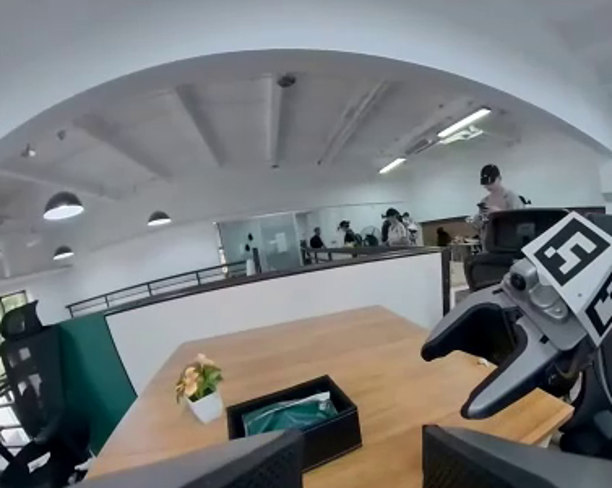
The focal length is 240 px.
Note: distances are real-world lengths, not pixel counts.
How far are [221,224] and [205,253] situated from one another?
0.87 metres

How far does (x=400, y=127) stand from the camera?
499.3cm

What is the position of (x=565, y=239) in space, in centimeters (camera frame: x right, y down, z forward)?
(21.2, -1.9, 13.9)

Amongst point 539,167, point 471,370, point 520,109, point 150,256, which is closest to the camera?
point 471,370

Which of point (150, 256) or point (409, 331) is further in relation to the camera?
point (150, 256)

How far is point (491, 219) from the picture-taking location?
784 mm

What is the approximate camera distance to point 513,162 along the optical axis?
378.5 centimetres

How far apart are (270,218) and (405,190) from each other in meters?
3.90

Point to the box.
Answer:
(296,423)

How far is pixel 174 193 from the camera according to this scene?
645.4 centimetres

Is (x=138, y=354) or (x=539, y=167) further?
(x=539, y=167)

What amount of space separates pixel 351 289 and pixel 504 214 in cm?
76.7

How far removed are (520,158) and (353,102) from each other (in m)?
3.28

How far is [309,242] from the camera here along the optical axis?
667.4cm

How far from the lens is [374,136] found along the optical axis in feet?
18.07

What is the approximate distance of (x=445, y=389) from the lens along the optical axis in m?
0.41

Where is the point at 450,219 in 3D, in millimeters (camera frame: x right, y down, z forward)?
(3468, -739, 5440)

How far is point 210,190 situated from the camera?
6.57m
